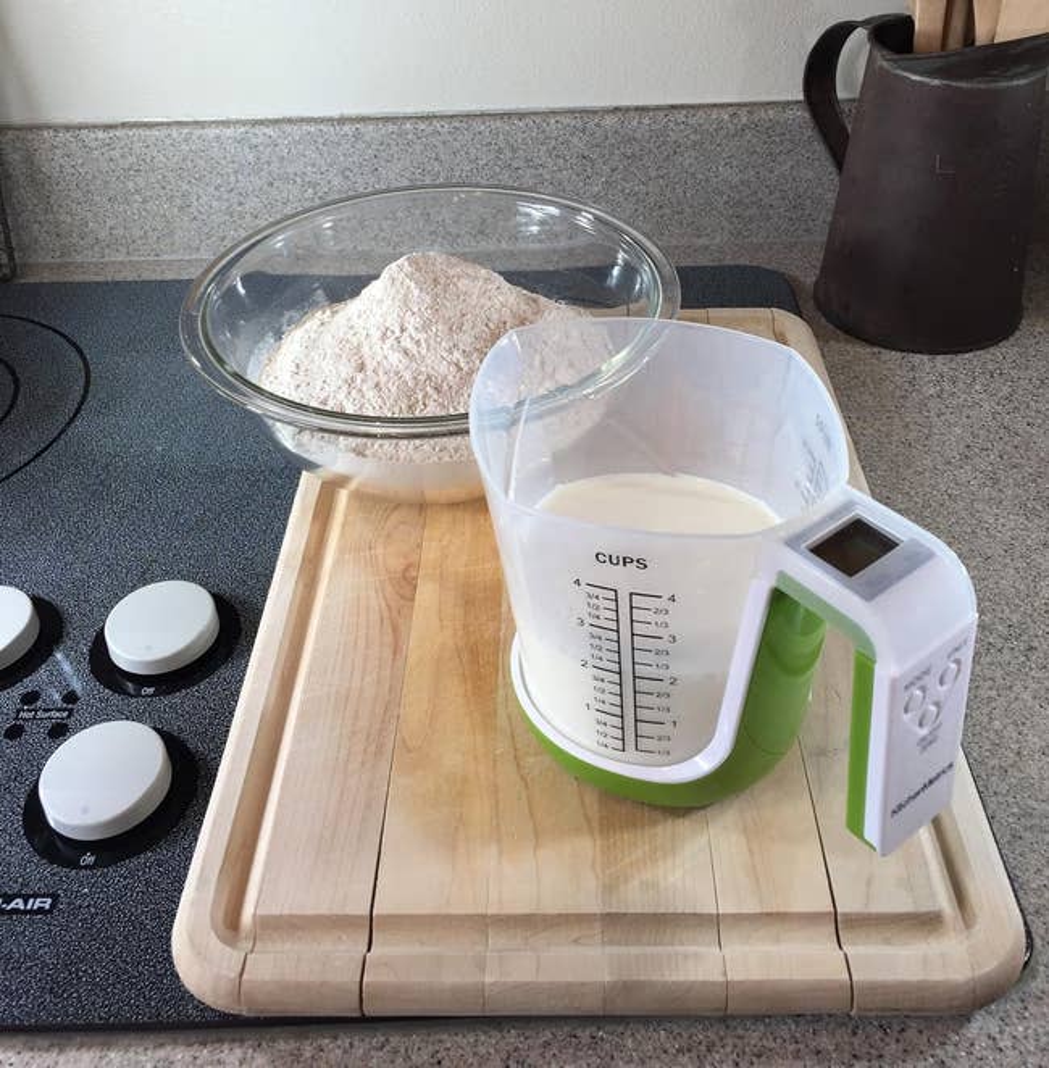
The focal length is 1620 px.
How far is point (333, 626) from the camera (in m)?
0.758
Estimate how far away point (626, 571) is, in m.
0.606
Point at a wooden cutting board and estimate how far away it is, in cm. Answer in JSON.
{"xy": [528, 852], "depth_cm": 66.2}
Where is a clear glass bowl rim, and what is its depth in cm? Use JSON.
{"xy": [354, 421], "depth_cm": 73.7}
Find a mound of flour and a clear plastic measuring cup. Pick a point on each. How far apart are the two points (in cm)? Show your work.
Mound of flour: pixel (402, 339), depth ~ 79.5 cm
Clear plastic measuring cup: pixel (707, 605), depth ~ 61.0 cm
Difference in the image plane ~ 17.8 cm
Depth difference = 79.5 - 61.0 = 18.5 cm
Distance = sqrt(difference in the image plane**2 + depth difference**2) = sqrt(17.8**2 + 18.5**2) = 25.7 cm
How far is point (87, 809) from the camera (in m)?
0.690
